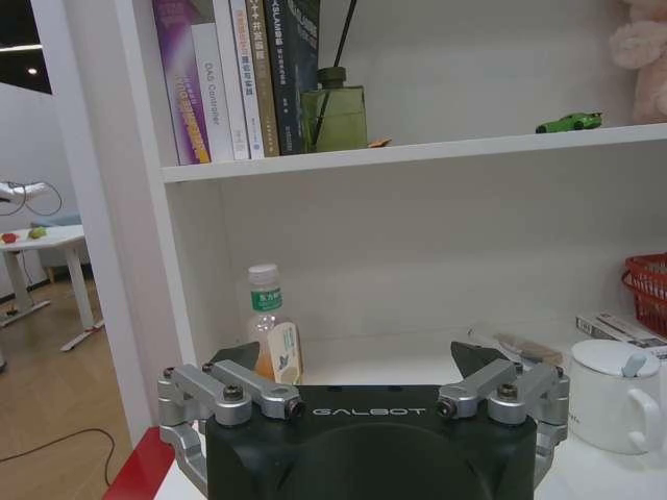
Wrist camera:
### Could you estimate how far the white mug at <615, 393> is from the camera? In centimetres, please.
42.8

### Please report how much more distance separates the camera from pixel <418, 101> than from pixel <346, 161>. In centimetres, please.
21.3

### Pixel <98, 349> closer than the bottle at <273, 334>? Return a boolean.
false

### Which of the tiny green toy car at <568, 123> and pixel <221, 236> is at the greater distance from the camera?
pixel <221, 236>

